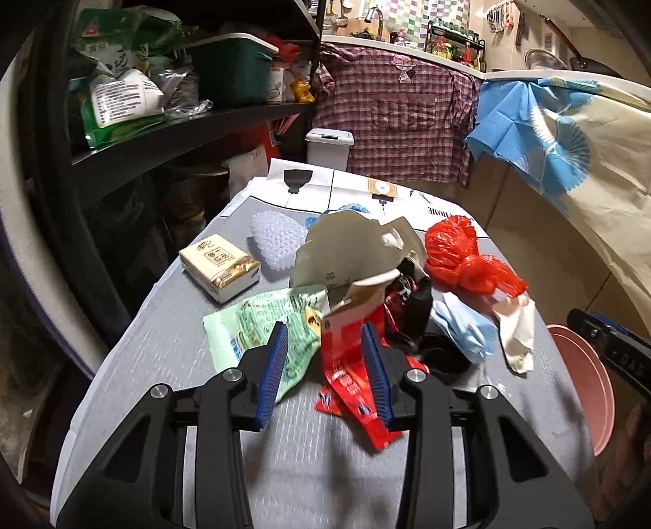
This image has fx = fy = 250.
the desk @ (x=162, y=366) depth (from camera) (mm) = 156
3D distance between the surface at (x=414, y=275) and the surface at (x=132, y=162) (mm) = 269
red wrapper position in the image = (x=349, y=366)
